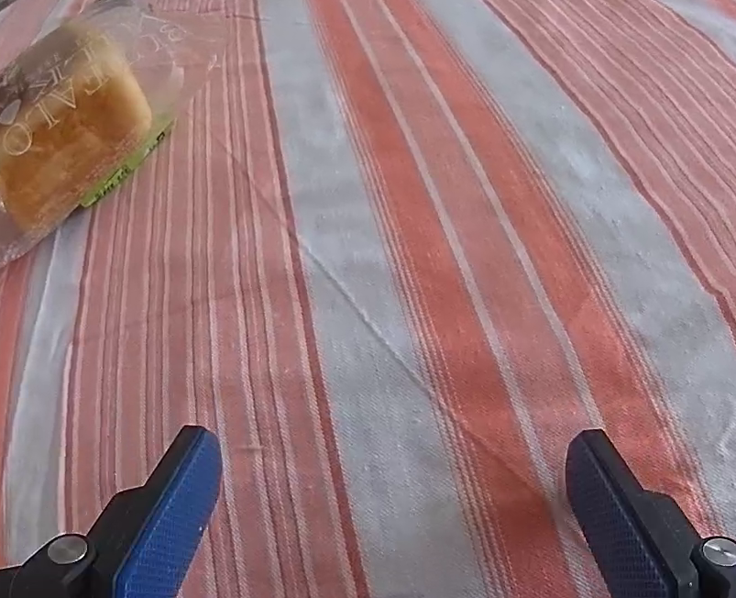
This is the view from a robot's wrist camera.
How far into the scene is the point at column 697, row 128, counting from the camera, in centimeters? Approx. 16.9 cm
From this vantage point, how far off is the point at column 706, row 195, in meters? Approx. 0.153 m
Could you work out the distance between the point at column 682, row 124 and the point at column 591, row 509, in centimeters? Approx. 14.3 cm
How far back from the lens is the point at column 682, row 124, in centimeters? Approx. 17.1 cm
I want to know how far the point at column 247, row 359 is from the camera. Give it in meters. Approx. 0.154 m
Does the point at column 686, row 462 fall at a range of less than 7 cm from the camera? No
